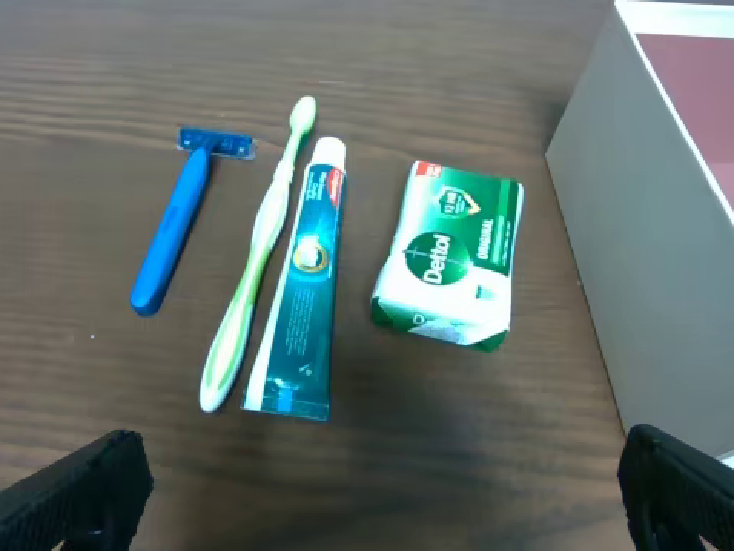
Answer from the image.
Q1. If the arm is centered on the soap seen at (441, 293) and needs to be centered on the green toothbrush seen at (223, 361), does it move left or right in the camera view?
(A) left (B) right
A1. (A)

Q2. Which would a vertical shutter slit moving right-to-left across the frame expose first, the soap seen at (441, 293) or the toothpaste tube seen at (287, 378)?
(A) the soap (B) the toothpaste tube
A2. (A)

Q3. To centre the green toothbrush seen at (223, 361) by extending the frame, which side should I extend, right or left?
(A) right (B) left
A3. (B)

